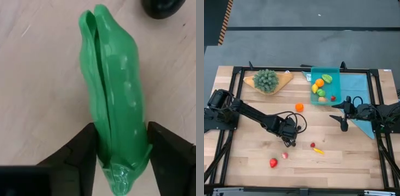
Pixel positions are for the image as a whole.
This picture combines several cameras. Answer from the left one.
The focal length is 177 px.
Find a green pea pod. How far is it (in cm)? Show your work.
Pixel: (114, 81)
Edges: (90, 103), (142, 95)
Apparent size = √((142 − 90)² + (103 − 95)²) = 53 px
True size ≈ 2.5 cm
Distance from the camera = focal length × true size / apparent size = 177 × 2.5 / 53 = 8.3 cm
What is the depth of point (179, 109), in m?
0.11
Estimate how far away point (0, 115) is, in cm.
10.8
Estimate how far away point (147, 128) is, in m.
0.10
